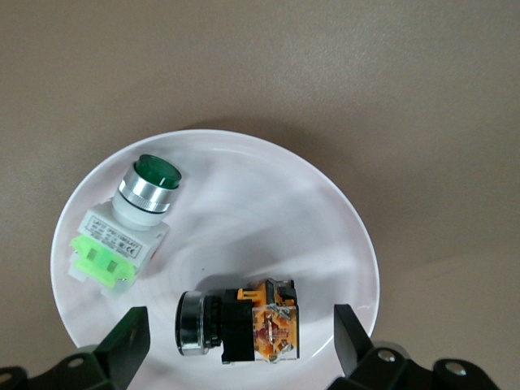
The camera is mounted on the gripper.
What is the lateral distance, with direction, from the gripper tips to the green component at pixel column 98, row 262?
74 mm left

